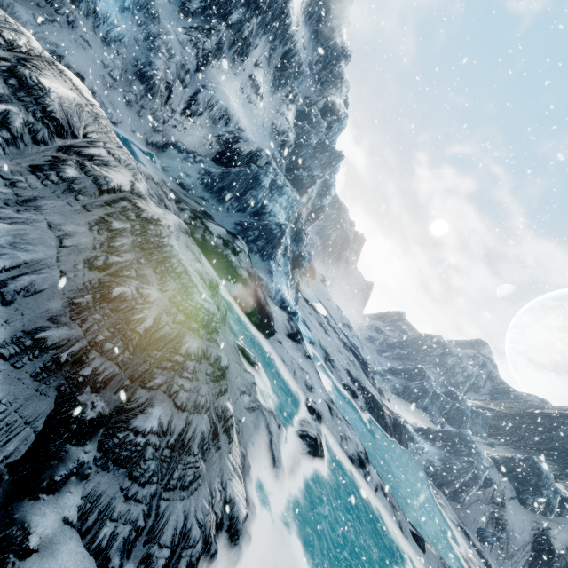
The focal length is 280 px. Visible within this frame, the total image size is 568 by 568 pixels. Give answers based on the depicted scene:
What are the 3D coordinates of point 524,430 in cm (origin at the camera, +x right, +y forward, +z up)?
(3709, 4388, -2269)

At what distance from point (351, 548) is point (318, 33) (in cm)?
4639

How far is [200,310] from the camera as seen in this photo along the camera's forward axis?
163 inches

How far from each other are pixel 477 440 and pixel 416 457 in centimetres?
2206

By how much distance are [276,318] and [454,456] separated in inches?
1152

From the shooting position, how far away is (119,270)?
377 centimetres

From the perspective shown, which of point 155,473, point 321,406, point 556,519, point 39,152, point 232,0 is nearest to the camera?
point 155,473

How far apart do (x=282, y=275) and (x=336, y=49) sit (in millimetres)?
35544

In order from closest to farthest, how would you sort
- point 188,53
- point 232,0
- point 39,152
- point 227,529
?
point 227,529 → point 39,152 → point 188,53 → point 232,0

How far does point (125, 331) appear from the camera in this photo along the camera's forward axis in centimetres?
328

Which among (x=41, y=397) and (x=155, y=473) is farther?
(x=155, y=473)

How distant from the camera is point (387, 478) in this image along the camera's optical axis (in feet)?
47.1

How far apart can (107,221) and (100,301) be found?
58.5 inches

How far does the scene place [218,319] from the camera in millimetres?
4430

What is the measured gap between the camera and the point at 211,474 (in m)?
3.77

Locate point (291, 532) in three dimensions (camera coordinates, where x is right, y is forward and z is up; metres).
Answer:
(0.14, 5.11, -4.48)

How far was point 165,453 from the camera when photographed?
317cm

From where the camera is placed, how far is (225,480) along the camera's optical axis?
400 cm

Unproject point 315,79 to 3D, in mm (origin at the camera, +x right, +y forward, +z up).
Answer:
(4018, 36219, 26089)

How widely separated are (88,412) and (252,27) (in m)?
29.6

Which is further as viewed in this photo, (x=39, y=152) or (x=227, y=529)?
(x=39, y=152)

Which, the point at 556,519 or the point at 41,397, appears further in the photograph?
the point at 556,519

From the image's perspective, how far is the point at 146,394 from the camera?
3.26 m
